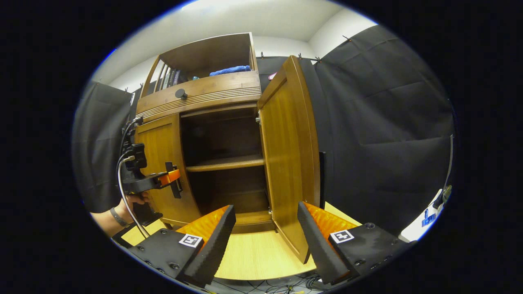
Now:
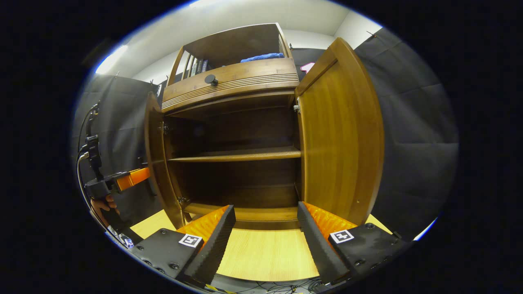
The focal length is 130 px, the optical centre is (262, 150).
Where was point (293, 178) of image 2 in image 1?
[263, 184]
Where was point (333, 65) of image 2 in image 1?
[284, 83]
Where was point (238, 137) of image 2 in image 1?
[207, 147]
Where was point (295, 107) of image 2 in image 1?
[257, 119]
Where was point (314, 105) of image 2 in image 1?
[270, 118]
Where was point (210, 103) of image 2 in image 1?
[181, 116]
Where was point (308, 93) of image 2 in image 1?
[266, 107]
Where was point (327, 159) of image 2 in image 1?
[282, 167]
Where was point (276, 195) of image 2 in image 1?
[247, 201]
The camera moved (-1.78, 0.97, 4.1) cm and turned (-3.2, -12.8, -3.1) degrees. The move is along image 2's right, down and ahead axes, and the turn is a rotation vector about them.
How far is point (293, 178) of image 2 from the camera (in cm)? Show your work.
Match in image 1: (263, 184)
Lens distortion: too large to triangulate
Depth by eye ≈ 75.1 cm
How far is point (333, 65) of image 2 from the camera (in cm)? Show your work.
Match in image 1: (284, 83)
Lens distortion: too large to triangulate
Depth by eye ≈ 12.6 cm
